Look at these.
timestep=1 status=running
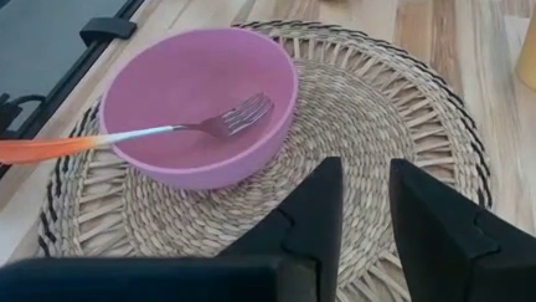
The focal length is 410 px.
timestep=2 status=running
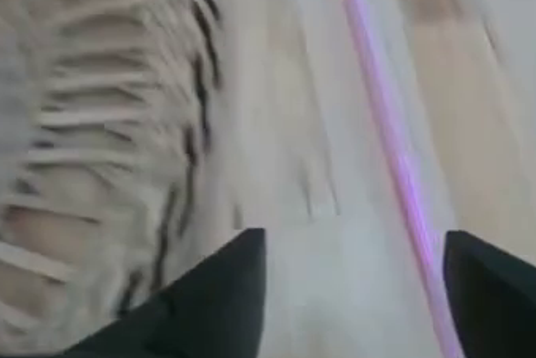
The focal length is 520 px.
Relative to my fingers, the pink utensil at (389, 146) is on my right.
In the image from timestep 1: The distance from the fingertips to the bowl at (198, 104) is 28.5 cm.
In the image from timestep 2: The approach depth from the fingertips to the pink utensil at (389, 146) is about 9.0 cm.
